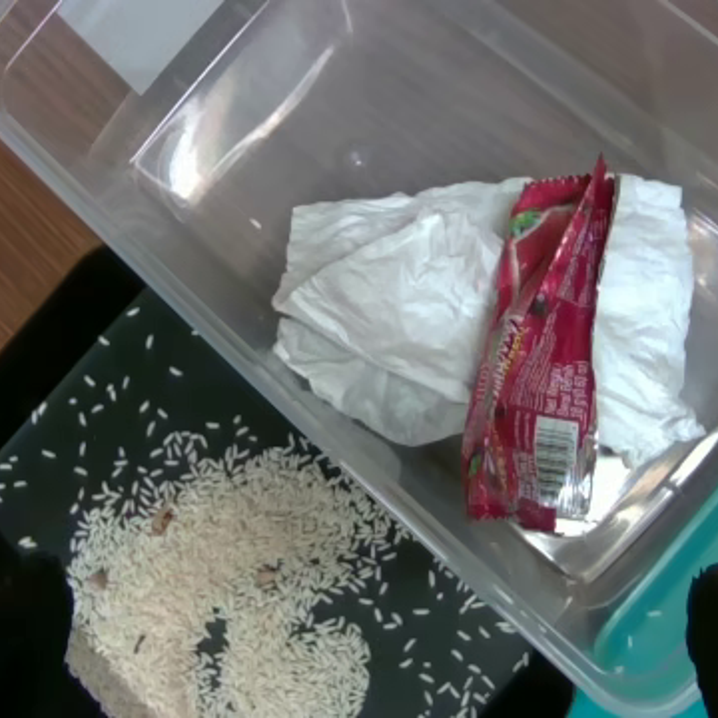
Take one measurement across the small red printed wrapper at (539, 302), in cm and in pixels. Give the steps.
Physical size: about 12.9 cm
Edges: (523, 524), (549, 180)
Size in the image = sqrt((549 - 523)^2 + (524 - 180)^2) = 345 px
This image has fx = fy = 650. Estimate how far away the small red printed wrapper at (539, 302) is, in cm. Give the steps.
Depth = focal length * physical size / size in the image = 650 * 12.9 / 345 = 24.3 cm
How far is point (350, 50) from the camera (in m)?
0.312
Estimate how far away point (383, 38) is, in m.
0.311
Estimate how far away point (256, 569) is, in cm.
29.7
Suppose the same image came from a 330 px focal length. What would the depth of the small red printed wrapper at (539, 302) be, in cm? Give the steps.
Depth = focal length * physical size / size in the image = 330 * 12.9 / 345 = 12.3 cm
